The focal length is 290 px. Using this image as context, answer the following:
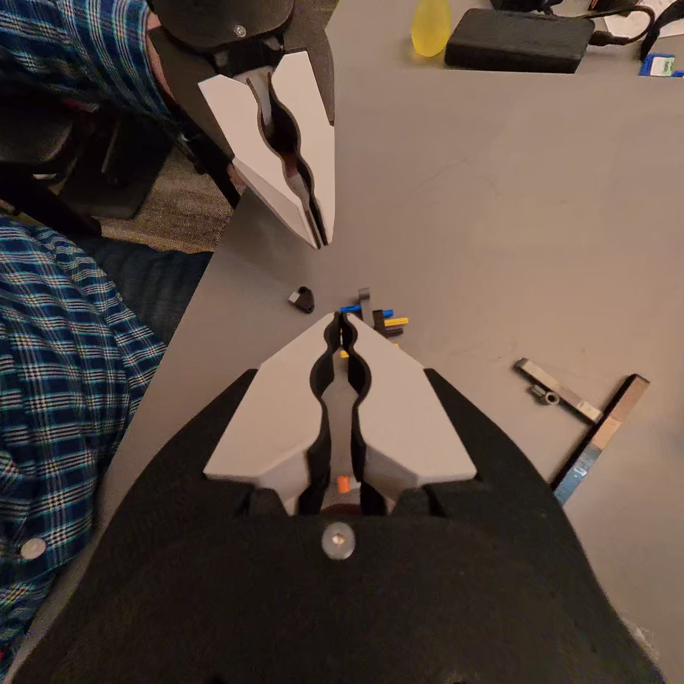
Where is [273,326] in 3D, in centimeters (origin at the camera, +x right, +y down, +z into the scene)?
(-5.7, -1.3, 23.8)

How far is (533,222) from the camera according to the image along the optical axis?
0.231 meters

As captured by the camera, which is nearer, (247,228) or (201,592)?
(201,592)

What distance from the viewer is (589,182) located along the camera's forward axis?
0.766ft

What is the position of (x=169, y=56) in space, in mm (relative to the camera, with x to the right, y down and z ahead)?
(-90, -149, 150)

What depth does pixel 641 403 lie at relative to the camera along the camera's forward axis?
0.182 m

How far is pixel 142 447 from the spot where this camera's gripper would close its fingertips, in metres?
0.196

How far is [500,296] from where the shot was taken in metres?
0.217

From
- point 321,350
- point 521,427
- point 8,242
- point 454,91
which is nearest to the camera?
point 321,350

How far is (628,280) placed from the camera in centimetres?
20.6

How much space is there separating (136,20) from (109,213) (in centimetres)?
141.4

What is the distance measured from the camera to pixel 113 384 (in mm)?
242

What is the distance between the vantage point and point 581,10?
0.313m

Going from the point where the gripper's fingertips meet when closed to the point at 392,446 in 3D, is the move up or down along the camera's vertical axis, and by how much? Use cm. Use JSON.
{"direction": "down", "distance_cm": 4.0}

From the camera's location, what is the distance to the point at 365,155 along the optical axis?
0.913 feet

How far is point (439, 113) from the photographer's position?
280 mm

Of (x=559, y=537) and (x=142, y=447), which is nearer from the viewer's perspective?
(x=559, y=537)

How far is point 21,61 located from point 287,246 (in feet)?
0.772

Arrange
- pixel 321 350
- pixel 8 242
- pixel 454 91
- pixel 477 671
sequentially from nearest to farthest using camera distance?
pixel 477 671, pixel 321 350, pixel 8 242, pixel 454 91

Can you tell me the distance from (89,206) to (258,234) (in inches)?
60.47

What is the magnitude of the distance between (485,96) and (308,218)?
25.3 cm

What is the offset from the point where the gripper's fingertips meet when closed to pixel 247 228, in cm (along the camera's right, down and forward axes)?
(-9.1, -9.3, 12.0)

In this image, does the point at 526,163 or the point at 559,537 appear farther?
the point at 526,163

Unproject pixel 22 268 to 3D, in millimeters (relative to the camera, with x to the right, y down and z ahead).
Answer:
(-238, -55, 214)

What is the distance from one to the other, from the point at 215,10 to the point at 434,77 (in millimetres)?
240

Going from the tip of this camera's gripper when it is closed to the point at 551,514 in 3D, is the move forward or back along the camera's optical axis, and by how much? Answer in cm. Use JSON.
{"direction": "back", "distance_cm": 9.5}

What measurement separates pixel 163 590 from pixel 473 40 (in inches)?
17.97
